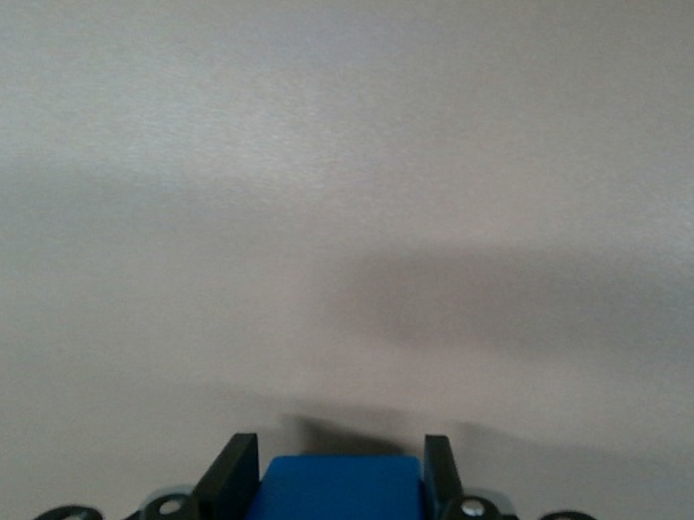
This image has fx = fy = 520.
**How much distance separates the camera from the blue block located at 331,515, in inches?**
The camera is 5.2 in from the blue block located at 331,515.

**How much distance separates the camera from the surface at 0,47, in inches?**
The camera is 7.1 in from the surface at 0,47.

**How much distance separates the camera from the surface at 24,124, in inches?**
The camera is 7.2 in from the surface at 24,124.

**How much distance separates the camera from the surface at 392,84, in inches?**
The camera is 6.3 in from the surface at 392,84.

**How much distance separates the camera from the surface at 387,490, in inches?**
The camera is 5.6 in from the surface at 387,490.

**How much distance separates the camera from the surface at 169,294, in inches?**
The camera is 7.1 in from the surface at 169,294.

